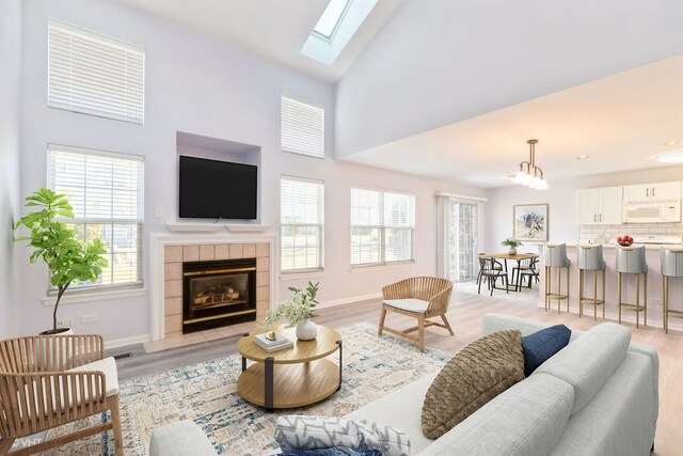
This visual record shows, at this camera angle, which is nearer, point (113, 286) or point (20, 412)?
point (20, 412)

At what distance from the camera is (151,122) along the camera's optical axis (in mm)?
3781

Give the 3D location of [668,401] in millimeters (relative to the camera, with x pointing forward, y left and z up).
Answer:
(2410, -2544, -1344)

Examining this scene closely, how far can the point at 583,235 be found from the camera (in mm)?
7059

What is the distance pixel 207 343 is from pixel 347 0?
205 inches

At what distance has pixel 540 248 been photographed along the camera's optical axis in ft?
18.5

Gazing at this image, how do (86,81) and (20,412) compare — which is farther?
(86,81)

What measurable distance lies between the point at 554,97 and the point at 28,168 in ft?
17.2

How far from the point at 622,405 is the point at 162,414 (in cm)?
270

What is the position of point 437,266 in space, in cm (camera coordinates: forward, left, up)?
(735, -226, -91)

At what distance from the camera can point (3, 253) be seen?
7.98 ft

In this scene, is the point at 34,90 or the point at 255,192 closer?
the point at 34,90

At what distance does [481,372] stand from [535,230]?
7951 mm

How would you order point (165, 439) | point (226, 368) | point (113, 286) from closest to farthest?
point (165, 439) < point (226, 368) < point (113, 286)

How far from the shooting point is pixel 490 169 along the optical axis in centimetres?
623

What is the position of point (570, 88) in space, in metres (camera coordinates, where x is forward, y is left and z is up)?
(2.82, -2.08, 1.27)

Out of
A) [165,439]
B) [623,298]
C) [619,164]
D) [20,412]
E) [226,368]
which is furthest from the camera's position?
[619,164]

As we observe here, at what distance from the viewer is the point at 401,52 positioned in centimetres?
437

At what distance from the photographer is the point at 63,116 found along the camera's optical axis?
10.8 feet

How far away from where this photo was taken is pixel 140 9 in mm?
3691

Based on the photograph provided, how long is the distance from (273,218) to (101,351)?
2.90m

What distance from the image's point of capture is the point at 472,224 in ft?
28.9

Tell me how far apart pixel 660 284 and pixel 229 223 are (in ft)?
20.2
